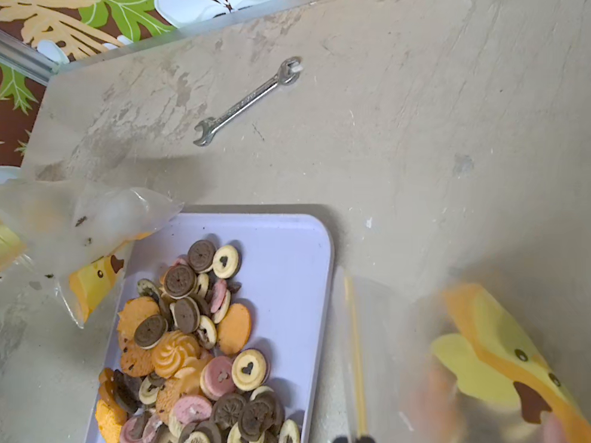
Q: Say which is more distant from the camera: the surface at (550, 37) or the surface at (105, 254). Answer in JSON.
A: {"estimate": "surface at (105, 254)"}
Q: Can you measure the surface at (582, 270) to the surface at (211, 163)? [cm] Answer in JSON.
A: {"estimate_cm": 37.2}
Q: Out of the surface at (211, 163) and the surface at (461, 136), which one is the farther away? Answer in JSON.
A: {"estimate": "surface at (211, 163)"}
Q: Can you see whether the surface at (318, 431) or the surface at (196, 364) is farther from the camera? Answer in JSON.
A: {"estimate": "surface at (196, 364)"}
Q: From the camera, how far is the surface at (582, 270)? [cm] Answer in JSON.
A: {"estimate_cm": 22.9}
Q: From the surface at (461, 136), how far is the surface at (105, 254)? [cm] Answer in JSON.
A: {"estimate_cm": 32.6}
